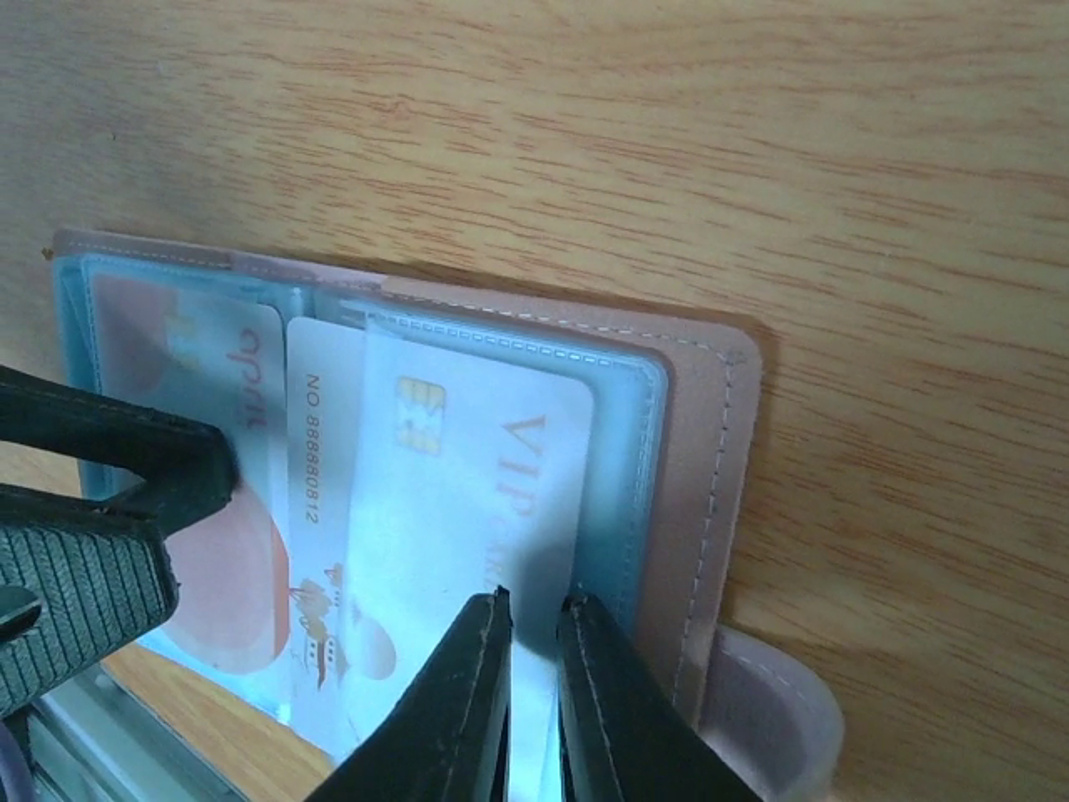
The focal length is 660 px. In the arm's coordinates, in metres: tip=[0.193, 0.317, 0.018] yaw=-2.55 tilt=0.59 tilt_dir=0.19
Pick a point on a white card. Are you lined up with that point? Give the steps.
White card: pixel (453, 485)
Where the gripper would land: (540, 622)
Offset right in the picture ~ -0.015 m
Offset up in the picture ~ 0.019 m
Picture right, in the arm's axes = (cos(yaw), sin(yaw)) = (cos(-2.55), sin(-2.55)) = (-0.830, -0.558)
Picture up, in the arm's axes = (-sin(yaw), cos(yaw)) = (0.558, -0.830)
Move = offset right * picture right + offset up * picture up = -0.015 * (-0.830, -0.558) + 0.019 * (0.558, -0.830) = (0.023, -0.007) m
Target = tip + move = (0.193, 0.317) + (0.023, -0.007) = (0.216, 0.310) m
Distance to move = sqrt(0.023**2 + (-0.007)**2) = 0.024 m
Lined up (within 0.02 m)? 0.024 >= 0.02, so no
